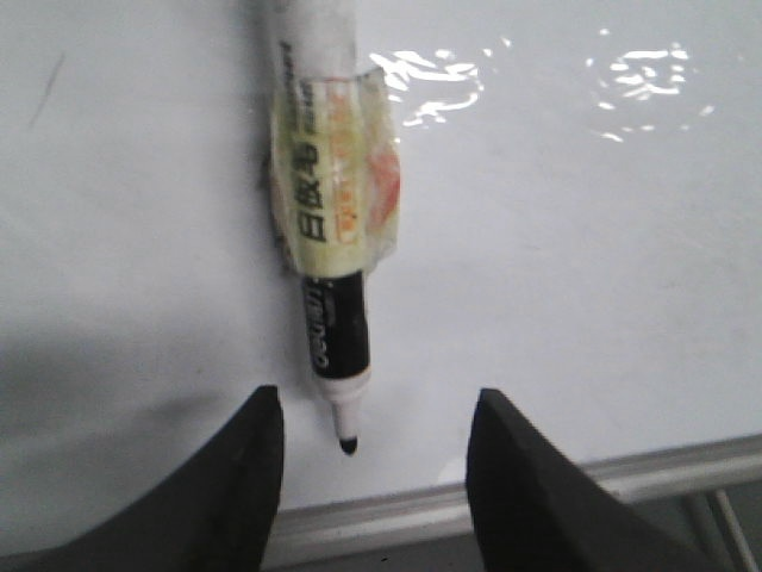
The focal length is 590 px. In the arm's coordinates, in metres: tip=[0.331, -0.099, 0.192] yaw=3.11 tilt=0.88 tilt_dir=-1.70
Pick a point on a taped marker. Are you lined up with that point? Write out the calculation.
Taped marker: at (328, 227)
Spot straight below the gripper: (342, 487)
Error right in the image ≈ -0.013 m
Error up in the image ≈ 0.038 m
Image right, in the arm's axes = (cos(yaw), sin(yaw)) = (cos(3.11), sin(3.11)) = (-1.000, 0.032)
Image up, in the arm's axes = (-sin(yaw), cos(yaw)) = (-0.032, -1.000)
Move = error right × image right + error up × image up = -0.013 × (-1.000, 0.032) + 0.038 × (-0.032, -1.000) = (0.012, -0.038) m
Target = tip + move = (0.331, -0.099) + (0.012, -0.038) = (0.343, -0.137) m
Distance to move = √(0.012² + (-0.038)²) = 0.040 m
Lined up (within 0.02 m)? 0.040 ≥ 0.02, so no
